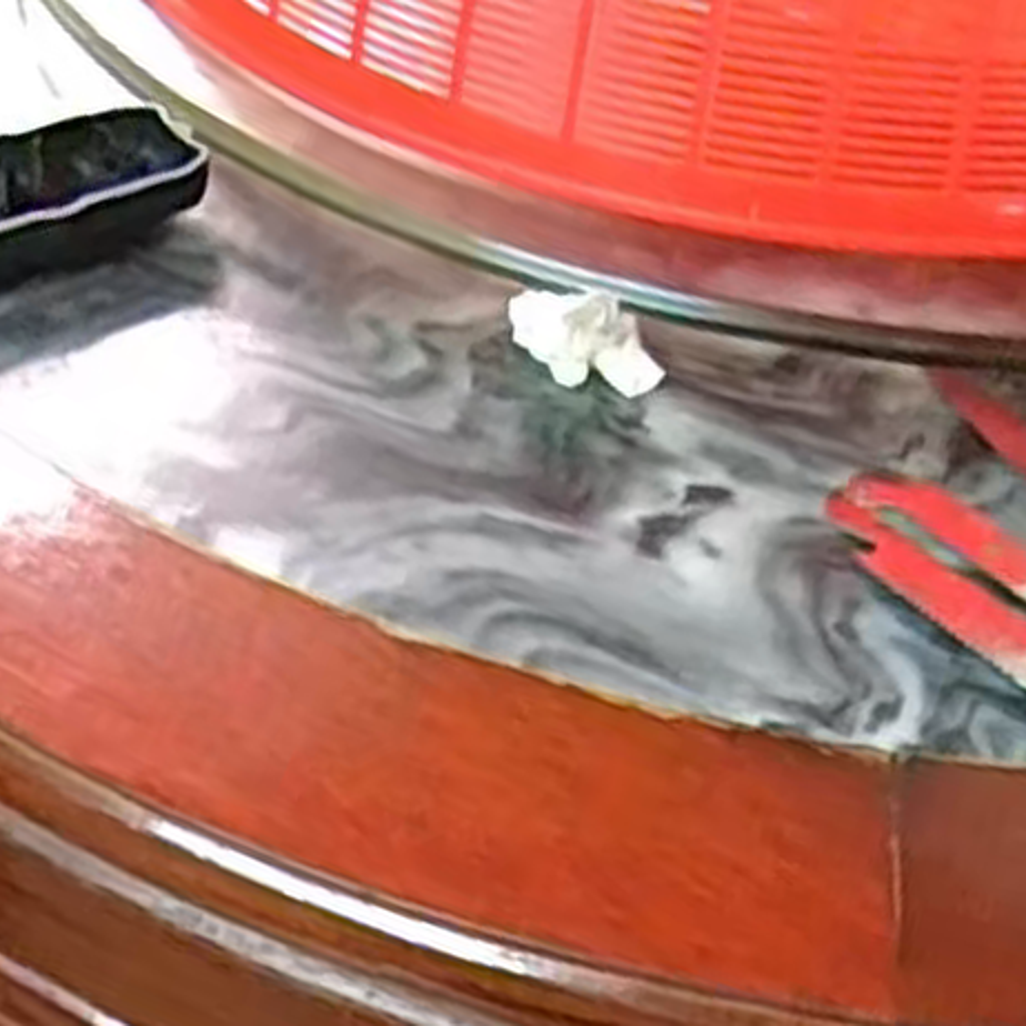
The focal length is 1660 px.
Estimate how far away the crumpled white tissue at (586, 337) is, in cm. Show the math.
Edges: (513, 342), (662, 367)
True span ~ 4.6 cm
Span in pixels = sqrt((662 - 513)**2 + (367 - 342)**2) = 151 px
Depth = focal length * true span / span in pixels = 1660 * 4.6 / 151 = 50.6 cm
